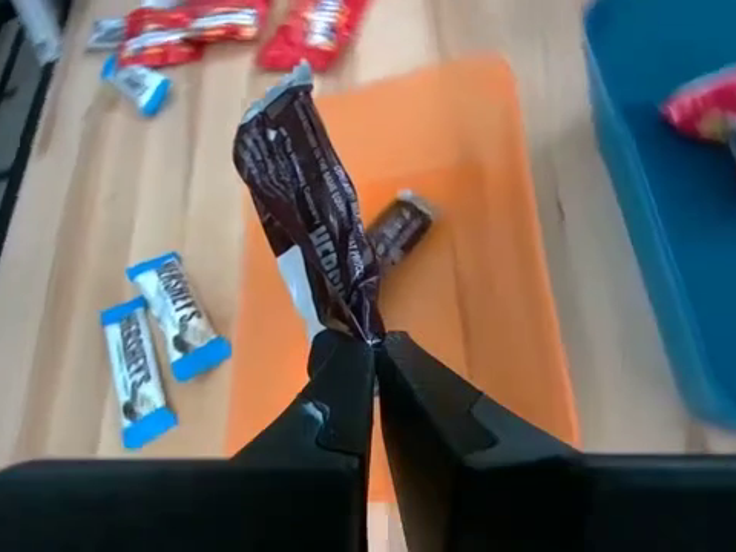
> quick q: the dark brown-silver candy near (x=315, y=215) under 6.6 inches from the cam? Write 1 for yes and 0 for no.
1
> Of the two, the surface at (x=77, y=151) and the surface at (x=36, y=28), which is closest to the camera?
surface at (x=77, y=151)
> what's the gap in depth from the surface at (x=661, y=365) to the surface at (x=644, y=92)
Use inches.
1.8
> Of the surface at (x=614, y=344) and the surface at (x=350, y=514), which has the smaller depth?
surface at (x=350, y=514)
